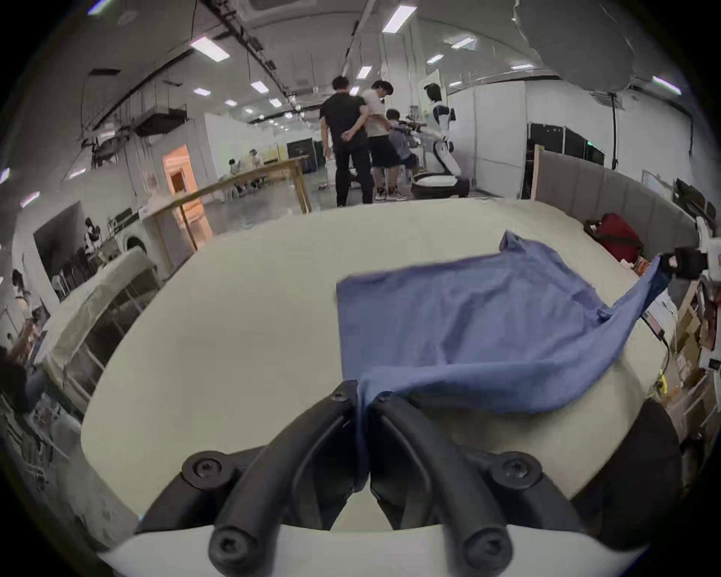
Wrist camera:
Query: is the spot at column 335, row 287 closer than 30cm to the camera
Return a boolean.
Result: False
Query: How far off is the spot at column 288, row 357 from whoever took this picture? Roughly is fine.
Result: 33cm.
Query: Camera-to-spot at column 421, row 177 range? Roughly is fine.
Result: 237cm.
Query: Along the viewing direction, how far away is the spot at column 435, row 276? Roughly is fine.
Result: 44cm.
Query: is the spot at column 424, row 263 nearer to camera compared to the spot at column 367, row 308
Return a boolean.
Result: False
Query: Compute the depth of the spot at column 429, row 313 in camera coordinates. Roughly is fine.
Result: 36cm.
